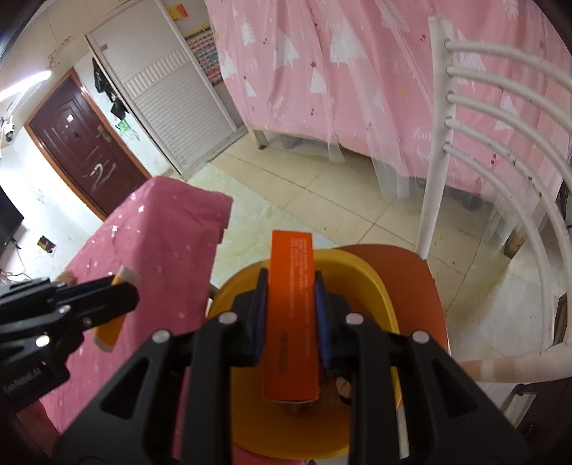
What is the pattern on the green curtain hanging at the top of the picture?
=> The curtain is pink rather than green, and it has pale triangular tree-like shapes on it.
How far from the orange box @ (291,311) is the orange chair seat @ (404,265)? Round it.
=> Around 37 cm.
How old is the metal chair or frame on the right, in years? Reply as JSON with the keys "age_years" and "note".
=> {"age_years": null, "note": "The photo doesn't show how old the white metal frame is, so I can't tell."}
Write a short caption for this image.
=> A black gripper holds an upright oblong object above a round yellow container in a tiled room with pink fabrics.
